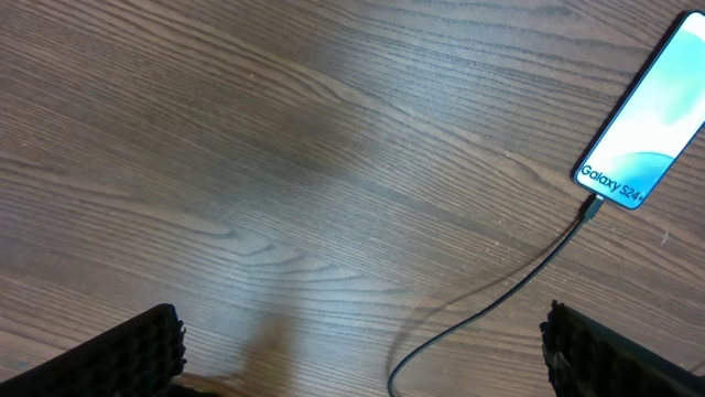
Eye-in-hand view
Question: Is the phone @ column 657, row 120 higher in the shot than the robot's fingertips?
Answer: yes

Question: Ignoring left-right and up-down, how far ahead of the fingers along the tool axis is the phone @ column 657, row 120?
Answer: ~23.6cm

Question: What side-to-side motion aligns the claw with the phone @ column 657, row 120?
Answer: right by 26.4cm

